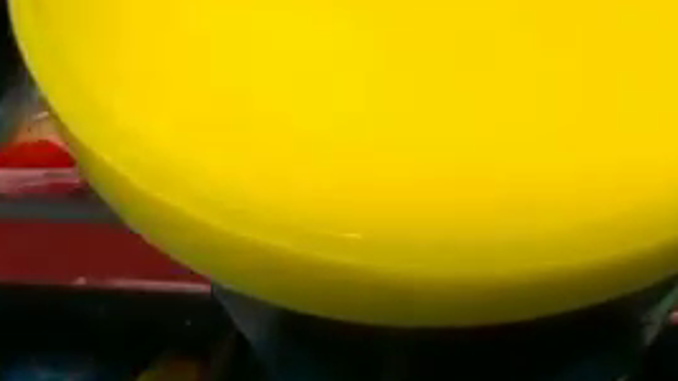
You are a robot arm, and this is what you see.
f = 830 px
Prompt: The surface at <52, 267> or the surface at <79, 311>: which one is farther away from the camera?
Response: the surface at <79, 311>

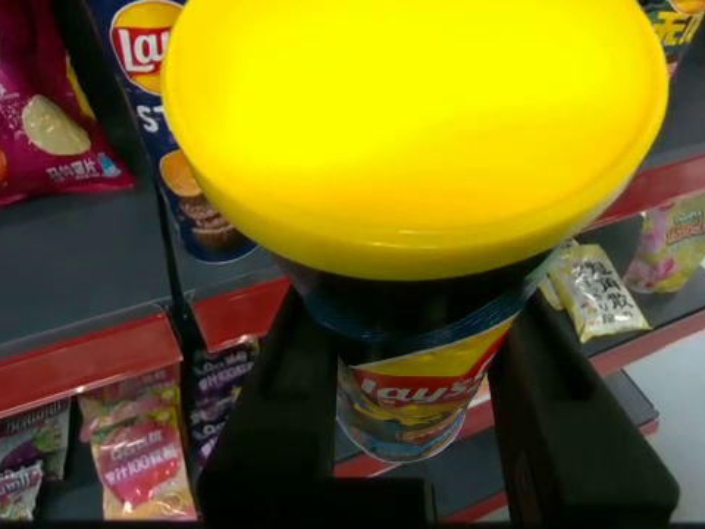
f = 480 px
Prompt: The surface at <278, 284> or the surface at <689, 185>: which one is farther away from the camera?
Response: the surface at <689, 185>

